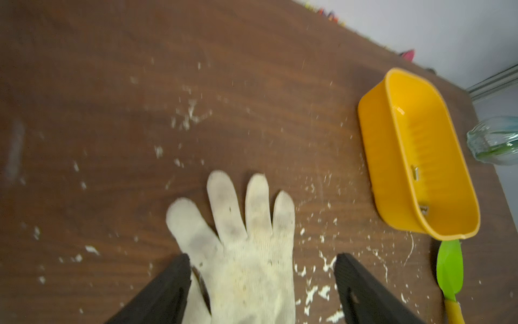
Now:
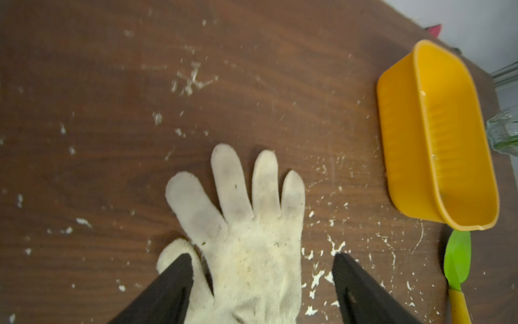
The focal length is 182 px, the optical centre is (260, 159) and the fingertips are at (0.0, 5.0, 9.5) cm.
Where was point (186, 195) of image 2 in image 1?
[184, 219]
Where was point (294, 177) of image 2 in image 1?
[284, 197]
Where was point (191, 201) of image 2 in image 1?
[189, 225]
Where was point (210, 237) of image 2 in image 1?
[207, 258]
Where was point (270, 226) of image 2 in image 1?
[263, 245]
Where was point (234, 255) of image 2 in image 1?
[229, 274]
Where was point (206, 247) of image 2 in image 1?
[203, 268]
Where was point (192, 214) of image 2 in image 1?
[190, 237]
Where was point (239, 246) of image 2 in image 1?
[235, 266]
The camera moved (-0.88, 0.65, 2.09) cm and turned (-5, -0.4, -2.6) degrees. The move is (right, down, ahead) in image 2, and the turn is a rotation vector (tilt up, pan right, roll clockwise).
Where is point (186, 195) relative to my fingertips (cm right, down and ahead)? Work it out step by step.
In image 1: (184, 219)
Lens distortion: small
With the camera's turn undone = (184, 219) rotated by (5, 0.4, 2.6) degrees = (185, 198)
Shift in y = 198 − 195 = 3 px, too small to triangulate
Depth ≈ 15.6 cm
Right of the camera ≈ -6.4 cm
Down from the camera ≈ 2.8 cm
Offset = (right, down, depth) − fingertips = (-6.4, 2.8, 15.6) − (0.0, 5.0, 9.5) = (-6.4, -2.2, 6.1) cm
Between the fingers? no
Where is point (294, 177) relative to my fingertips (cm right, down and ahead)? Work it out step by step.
In image 1: (284, 197)
Lens distortion: small
With the camera's turn undone = (284, 197) rotated by (5, 0.4, 2.6) degrees = (284, 182)
Shift in x = 284 − 294 = -10 px
Pixels from centre = 284 − 260 = 24 px
Depth = (focal length × move right − pixels from centre × move ahead) / shift = (182 × (-0.88) − 24 × 2.09) / (-10) = (-160.16 − 50.16) / (-10) = -210.32 / (-10) = 21.0 cm
Right of the camera ≈ 3.9 cm
Down from the camera ≈ 1.9 cm
Offset = (right, down, depth) − fingertips = (3.9, 1.9, 21.0) − (0.0, 5.0, 9.5) = (3.9, -3.1, 11.5) cm
Between the fingers? no
